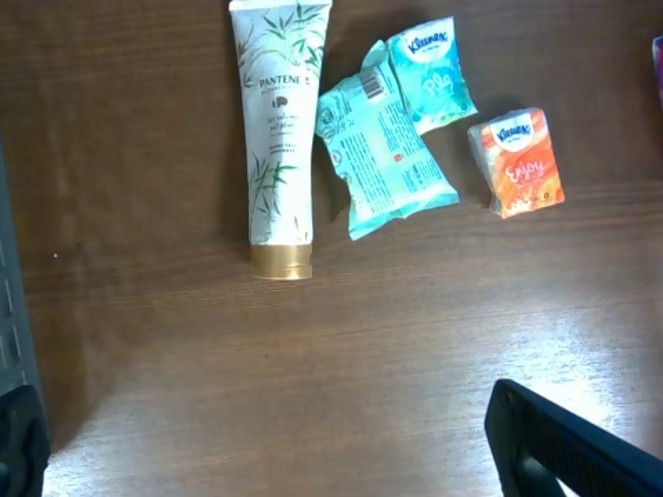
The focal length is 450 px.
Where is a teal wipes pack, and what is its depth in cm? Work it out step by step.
Location: (386, 166)
Edge pixels: (340, 83), (405, 217)
Size in pixels = √((405 − 340)² + (217 − 83)²) = 149 px
True size ≈ 11.1 cm
Distance = focal length × true size ÷ size in pixels = 450 × 11.1 ÷ 149 = 33.5 cm
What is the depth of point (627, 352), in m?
0.393
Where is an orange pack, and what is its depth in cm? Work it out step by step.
Location: (511, 145)
Edge pixels: (504, 117), (531, 210)
Size in pixels = √((531 − 504)² + (210 − 117)²) = 97 px
True size ≈ 7.4 cm
Distance = focal length × true size ÷ size in pixels = 450 × 7.4 ÷ 97 = 34.3 cm
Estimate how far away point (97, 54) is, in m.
0.352
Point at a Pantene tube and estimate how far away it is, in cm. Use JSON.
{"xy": [278, 25], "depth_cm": 32.8}
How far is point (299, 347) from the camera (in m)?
0.390
